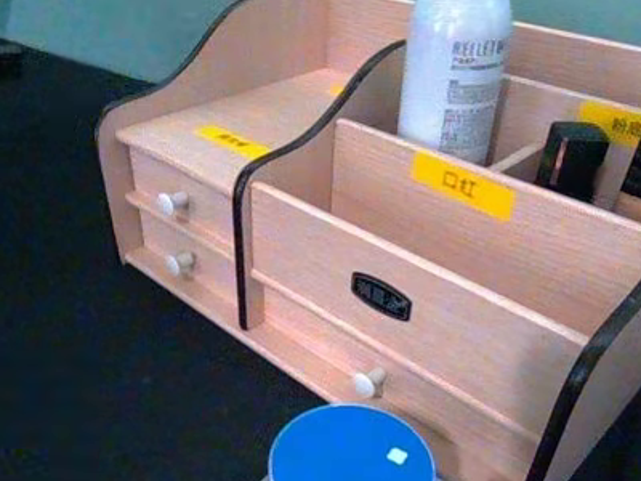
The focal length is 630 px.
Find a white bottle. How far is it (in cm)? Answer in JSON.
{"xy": [459, 39], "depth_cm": 25.9}
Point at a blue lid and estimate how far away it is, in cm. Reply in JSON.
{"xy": [353, 468], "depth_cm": 20.2}
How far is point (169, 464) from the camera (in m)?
0.272
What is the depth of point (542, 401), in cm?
21.9
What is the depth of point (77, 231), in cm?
42.4
